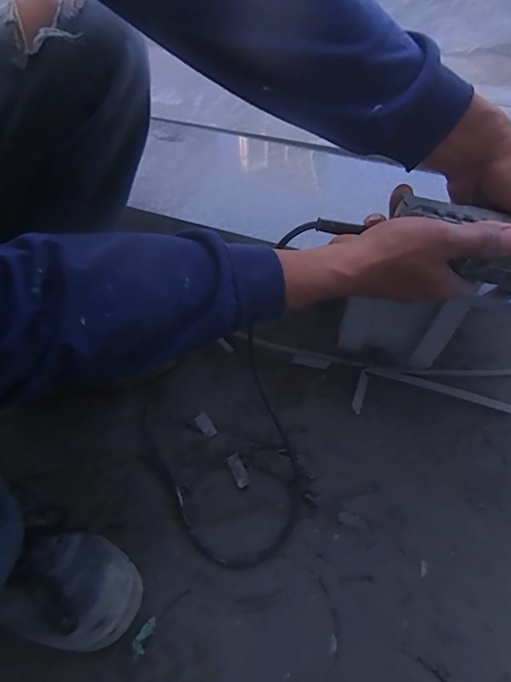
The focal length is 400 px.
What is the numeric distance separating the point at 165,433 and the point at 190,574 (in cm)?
18.1

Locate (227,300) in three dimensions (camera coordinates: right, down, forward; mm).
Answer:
(-20, -29, 285)

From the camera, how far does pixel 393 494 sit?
51.7 centimetres

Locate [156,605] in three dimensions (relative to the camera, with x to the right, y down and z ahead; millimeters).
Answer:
(-113, 301, 452)

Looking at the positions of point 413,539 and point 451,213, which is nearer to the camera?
point 451,213

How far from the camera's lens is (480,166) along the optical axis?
332mm

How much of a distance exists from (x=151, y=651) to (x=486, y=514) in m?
0.421

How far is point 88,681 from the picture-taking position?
42.8 cm

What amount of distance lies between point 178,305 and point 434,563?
43.7cm

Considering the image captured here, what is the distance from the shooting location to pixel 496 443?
53.6 centimetres

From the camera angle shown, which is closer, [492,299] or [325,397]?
[492,299]

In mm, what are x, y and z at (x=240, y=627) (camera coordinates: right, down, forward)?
(-17, 321, 446)

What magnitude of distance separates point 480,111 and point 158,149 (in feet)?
1.507

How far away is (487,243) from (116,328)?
0.927ft

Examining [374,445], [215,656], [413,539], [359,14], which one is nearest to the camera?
[359,14]

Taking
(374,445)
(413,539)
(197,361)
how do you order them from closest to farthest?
1. (413,539)
2. (374,445)
3. (197,361)

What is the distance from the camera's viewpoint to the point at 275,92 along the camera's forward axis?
289 millimetres

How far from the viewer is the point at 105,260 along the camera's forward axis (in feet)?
0.910

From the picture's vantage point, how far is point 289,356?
2.050 ft

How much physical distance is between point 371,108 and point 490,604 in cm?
51.9

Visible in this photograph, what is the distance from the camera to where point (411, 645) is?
1.432 feet

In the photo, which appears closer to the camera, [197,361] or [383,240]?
[383,240]

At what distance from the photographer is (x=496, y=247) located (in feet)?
1.018
